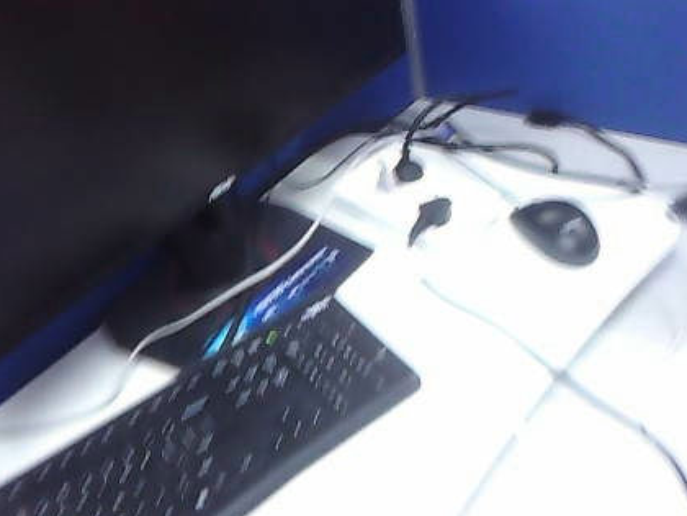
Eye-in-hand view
The answer for where the mouse is vertically in the image relative to the keyboard seen at (146, 472) is up.
If the robot picked up the keyboard seen at (146, 472), it would carry it to the mouse by moving it to the right in the frame.
